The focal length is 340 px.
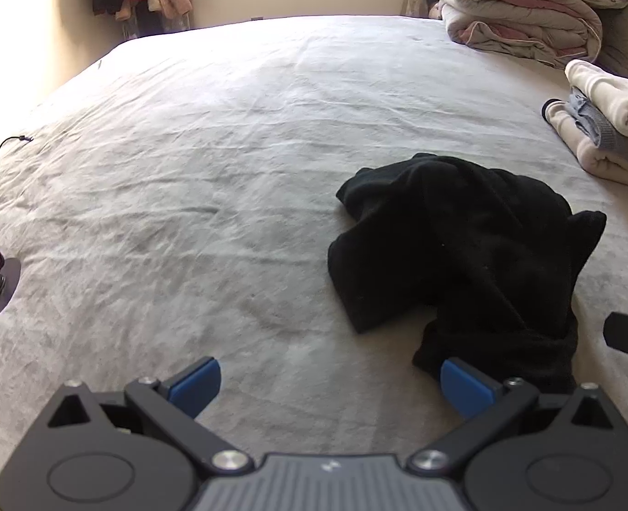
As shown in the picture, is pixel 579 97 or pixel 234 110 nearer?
pixel 579 97

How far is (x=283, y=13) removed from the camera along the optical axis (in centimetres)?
201.3

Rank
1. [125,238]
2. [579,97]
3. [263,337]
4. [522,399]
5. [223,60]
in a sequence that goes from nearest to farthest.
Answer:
[522,399], [263,337], [125,238], [579,97], [223,60]

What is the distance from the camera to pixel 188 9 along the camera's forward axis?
187.2cm

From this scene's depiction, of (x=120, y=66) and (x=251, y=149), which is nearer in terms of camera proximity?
(x=251, y=149)

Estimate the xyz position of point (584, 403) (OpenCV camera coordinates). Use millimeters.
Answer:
(72, 38, 64)

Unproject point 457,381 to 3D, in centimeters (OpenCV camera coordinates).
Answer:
(5.8, 5.0, 12.3)

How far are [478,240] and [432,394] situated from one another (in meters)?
0.094

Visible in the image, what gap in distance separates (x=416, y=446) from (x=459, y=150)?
32.8 cm

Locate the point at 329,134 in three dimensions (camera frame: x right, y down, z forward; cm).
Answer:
(1.8, -14.6, 39.7)

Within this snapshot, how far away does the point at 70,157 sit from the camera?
1.481 feet

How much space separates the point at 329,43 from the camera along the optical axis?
0.765 metres

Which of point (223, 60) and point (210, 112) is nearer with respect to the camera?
point (210, 112)

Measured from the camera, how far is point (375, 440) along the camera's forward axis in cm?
16.4

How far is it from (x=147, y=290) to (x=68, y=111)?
80.1 centimetres

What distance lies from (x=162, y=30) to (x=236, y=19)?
22.14 inches

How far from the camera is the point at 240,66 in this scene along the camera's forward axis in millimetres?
667

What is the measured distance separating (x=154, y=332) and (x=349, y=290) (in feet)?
0.462

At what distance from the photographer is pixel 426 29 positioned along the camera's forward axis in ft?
3.109

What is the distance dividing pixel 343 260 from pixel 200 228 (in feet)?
0.450

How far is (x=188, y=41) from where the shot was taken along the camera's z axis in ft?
3.437

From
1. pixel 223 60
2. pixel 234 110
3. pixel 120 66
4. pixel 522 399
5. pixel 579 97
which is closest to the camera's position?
pixel 522 399

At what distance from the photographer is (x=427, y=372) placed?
188 millimetres
